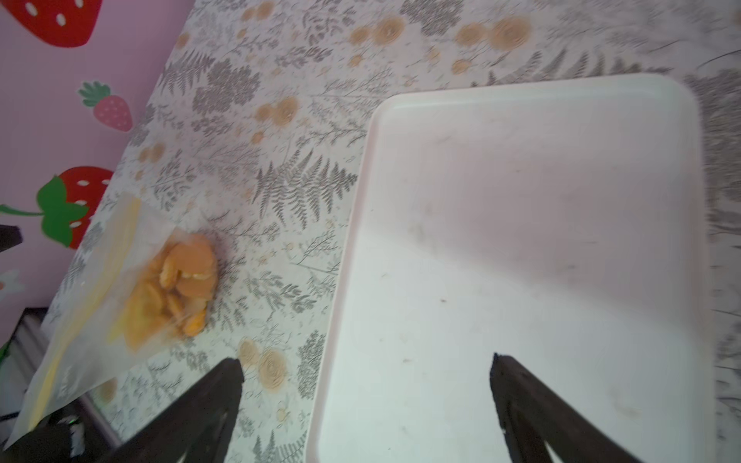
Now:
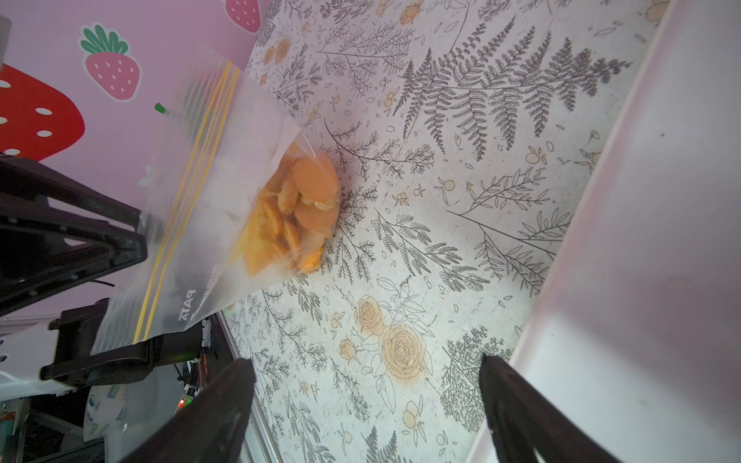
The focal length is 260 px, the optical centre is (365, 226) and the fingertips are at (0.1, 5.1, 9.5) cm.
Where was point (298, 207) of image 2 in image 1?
[179, 281]
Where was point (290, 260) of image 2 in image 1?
[173, 326]
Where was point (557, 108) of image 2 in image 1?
[336, 198]
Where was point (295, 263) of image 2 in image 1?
[179, 328]
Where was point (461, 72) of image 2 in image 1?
[290, 177]
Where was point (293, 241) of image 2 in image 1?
[176, 309]
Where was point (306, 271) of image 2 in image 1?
[192, 333]
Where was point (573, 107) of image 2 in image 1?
[342, 197]
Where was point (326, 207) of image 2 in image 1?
[204, 277]
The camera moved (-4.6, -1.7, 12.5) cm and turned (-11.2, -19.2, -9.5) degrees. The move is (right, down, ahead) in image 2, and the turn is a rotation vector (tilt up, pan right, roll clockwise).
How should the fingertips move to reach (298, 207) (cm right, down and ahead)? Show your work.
Match in image 1: (179, 281)
Lens distortion: small
Corrected for the turn = (179, 281) rotated by (11.2, 19.2, 9.5) degrees = (288, 205)
Shift in x = 288 - 298 = -10 px
Pixels from centre = 288 - 365 = -77 px
Depth = (focal length · move right - pixels from centre · move ahead) / shift = (260 · (-4.6) - (-77) · 12.5) / (-10) = (-1196 - (-962.5)) / (-10) = -233.5 / (-10) = 23.4 cm
Right of the camera = (x - centre x) · depth / focal length = (298 - 365) · 23.4 / 260 = -6.0 cm
Down from the camera = (y - centre y) · depth / focal length = (207 - 226) · 23.4 / 260 = -1.7 cm
From the fingertips = (right, down, depth) - fingertips = (-6.0, -1.7, 23.4) - (0.1, 5.1, 9.5) = (-6.1, -6.8, 13.9) cm
Is that point where the fingertips would close? no
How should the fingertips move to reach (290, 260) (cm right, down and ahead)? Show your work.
Match in image 1: (173, 326)
Lens distortion: small, but non-square pixels can throw off triangulation
Depth by eye ≈ 24.4 cm
Right of the camera ≈ -7.1 cm
Down from the camera ≈ 3.0 cm
From the fingertips = (right, down, depth) - fingertips = (-7.1, 3.0, 24.4) - (0.1, 5.1, 9.5) = (-7.2, -2.1, 14.9) cm
Is that point where the fingertips would close? no
